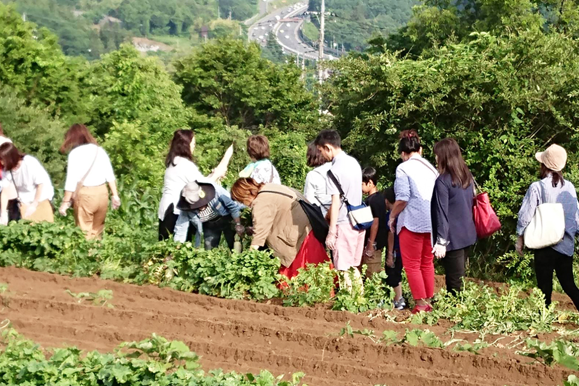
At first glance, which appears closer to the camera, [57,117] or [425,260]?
[425,260]

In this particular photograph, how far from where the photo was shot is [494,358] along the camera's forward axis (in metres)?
6.48

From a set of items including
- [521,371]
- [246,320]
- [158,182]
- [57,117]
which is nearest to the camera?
[521,371]

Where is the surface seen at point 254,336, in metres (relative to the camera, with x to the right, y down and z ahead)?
(-0.26, 1.07, 7.19)

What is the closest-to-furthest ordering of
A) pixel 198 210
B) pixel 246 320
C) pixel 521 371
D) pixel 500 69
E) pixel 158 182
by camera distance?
pixel 521 371, pixel 246 320, pixel 198 210, pixel 500 69, pixel 158 182

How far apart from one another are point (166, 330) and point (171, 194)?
2.12m

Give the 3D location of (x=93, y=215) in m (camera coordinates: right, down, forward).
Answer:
(-2.10, 0.25, 10.36)

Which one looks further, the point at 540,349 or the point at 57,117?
the point at 57,117

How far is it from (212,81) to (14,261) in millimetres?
35241

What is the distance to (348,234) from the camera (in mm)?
8499

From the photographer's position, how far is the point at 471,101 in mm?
11952

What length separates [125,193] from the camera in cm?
1279

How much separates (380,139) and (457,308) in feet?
18.9

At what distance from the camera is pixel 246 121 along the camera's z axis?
43.0m

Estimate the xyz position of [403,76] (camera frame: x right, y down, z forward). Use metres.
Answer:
(1.49, -1.52, 12.74)

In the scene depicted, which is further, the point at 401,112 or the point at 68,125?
the point at 68,125

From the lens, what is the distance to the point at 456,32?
144 feet

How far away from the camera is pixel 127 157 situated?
93.7ft

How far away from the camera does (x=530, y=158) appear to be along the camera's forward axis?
1183cm

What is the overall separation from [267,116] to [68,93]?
16.2 metres

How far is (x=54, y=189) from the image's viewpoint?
1152cm

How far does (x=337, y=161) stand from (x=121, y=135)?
70.5 feet

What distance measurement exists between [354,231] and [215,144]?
2771 centimetres
